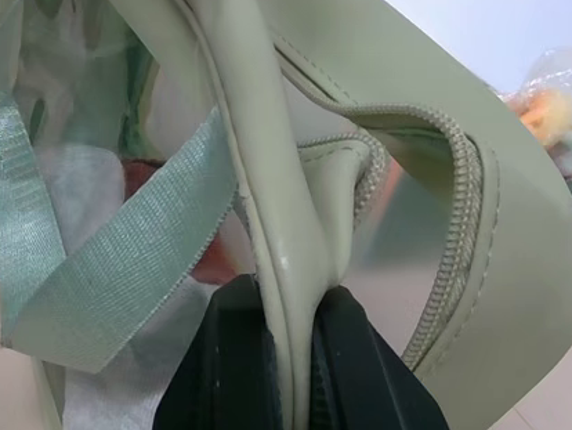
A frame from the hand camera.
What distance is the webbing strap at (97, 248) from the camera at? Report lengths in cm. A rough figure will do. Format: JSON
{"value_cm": 11}

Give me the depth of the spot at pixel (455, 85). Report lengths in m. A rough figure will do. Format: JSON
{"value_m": 0.13}

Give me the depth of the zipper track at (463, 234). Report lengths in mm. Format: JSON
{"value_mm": 93}

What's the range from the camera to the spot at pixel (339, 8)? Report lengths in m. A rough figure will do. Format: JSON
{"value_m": 0.14}

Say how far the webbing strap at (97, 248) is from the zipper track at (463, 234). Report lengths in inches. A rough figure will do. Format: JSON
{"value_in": 3}

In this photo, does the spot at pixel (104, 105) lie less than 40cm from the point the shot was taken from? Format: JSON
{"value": true}

